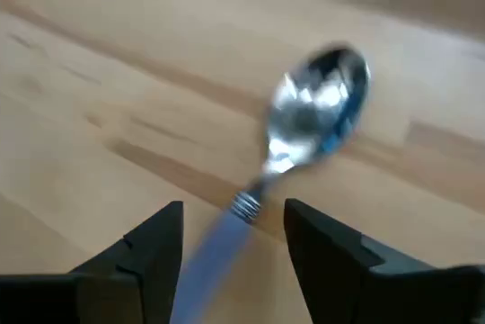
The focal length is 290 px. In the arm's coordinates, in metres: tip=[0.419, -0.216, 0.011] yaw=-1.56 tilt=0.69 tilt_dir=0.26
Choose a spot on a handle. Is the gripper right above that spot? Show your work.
Handle: pixel (229, 229)
Going straight down, the gripper lands at: (239, 216)
Error right in the image: about -0.004 m
Error up in the image: about -0.005 m
Image right, in the arm's axes = (cos(yaw), sin(yaw)) = (cos(-1.56), sin(-1.56)) = (0.011, -1.000)
Image up, in the arm's axes = (-sin(yaw), cos(yaw)) = (1.000, 0.011)
Move = error right * image right + error up * image up = -0.004 * (0.011, -1.000) + (-0.005) * (1.000, 0.011) = (-0.005, 0.004) m
Target = tip + move = (0.419, -0.216) + (-0.005, 0.004) = (0.414, -0.212) m
Distance to move = sqrt((-0.005)^2 + 0.004^2) = 0.006 m
Lined up (within 0.02 m)? 0.006 < 0.02, so yes
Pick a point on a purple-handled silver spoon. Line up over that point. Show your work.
Purple-handled silver spoon: pixel (310, 100)
Going straight down, the gripper lands at: (239, 216)
Error right in the image: about 0.032 m
Error up in the image: about 0.047 m
Image right, in the arm's axes = (cos(yaw), sin(yaw)) = (cos(-1.56), sin(-1.56)) = (0.011, -1.000)
Image up, in the arm's axes = (-sin(yaw), cos(yaw)) = (1.000, 0.011)
Move = error right * image right + error up * image up = 0.032 * (0.011, -1.000) + 0.047 * (1.000, 0.011) = (0.047, -0.031) m
Target = tip + move = (0.419, -0.216) + (0.047, -0.031) = (0.466, -0.247) m
Distance to move = sqrt(0.047^2 + (-0.031)^2) = 0.056 m
Lined up to begin with (within 0.02 m)? 0.056 >= 0.02, so no
